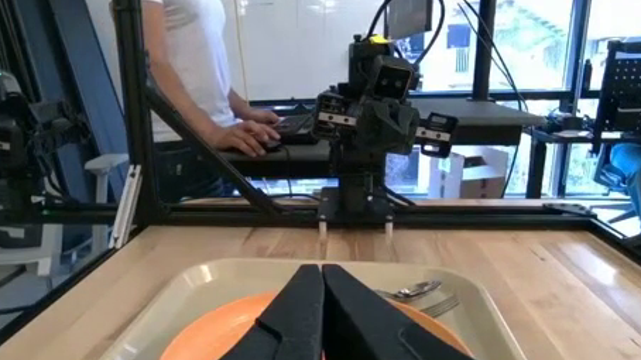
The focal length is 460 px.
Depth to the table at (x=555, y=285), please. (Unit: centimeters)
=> That's 56.6 centimeters.
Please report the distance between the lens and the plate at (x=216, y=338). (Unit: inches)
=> The depth is 16.1 inches.
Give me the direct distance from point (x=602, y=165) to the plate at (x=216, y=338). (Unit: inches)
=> About 125.2 inches apart.
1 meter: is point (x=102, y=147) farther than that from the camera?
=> Yes
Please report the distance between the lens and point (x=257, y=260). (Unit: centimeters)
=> Around 60.3 centimeters.
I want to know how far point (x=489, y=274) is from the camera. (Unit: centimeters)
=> About 59.6 centimeters from the camera.
